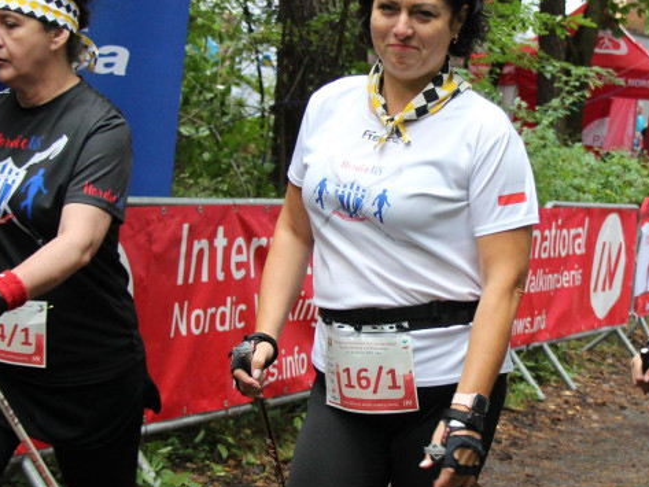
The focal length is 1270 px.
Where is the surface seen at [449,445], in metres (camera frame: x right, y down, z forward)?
(0.28, 0.45, 2.82)

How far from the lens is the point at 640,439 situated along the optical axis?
841 cm

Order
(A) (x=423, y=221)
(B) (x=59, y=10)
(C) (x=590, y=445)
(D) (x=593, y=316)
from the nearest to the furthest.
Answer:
1. (A) (x=423, y=221)
2. (B) (x=59, y=10)
3. (C) (x=590, y=445)
4. (D) (x=593, y=316)

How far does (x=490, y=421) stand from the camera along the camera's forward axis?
3.06 meters

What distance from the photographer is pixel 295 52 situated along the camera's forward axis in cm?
890

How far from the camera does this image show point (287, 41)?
8.90m

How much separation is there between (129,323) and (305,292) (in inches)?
142

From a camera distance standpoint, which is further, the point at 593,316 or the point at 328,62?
the point at 593,316

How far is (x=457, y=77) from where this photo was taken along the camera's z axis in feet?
10.4

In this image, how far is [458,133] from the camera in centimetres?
299

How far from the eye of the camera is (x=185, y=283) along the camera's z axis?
20.1 ft

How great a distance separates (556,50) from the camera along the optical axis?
17.0 metres

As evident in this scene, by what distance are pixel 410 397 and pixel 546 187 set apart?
8.87 meters

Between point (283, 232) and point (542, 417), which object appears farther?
point (542, 417)

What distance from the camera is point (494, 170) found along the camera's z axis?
2.97 metres

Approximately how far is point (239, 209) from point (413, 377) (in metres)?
3.56

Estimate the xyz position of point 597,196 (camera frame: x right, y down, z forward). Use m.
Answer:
(2.72, -0.47, 12.57)

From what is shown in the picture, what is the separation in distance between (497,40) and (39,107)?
24.2ft

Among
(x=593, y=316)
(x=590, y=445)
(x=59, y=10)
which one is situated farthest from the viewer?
(x=593, y=316)

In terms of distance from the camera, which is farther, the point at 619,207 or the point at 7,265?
the point at 619,207

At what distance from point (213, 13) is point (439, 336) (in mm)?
6417

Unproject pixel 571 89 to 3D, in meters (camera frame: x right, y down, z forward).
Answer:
(3.26, -2.03, 16.66)

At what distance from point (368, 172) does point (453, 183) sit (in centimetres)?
21
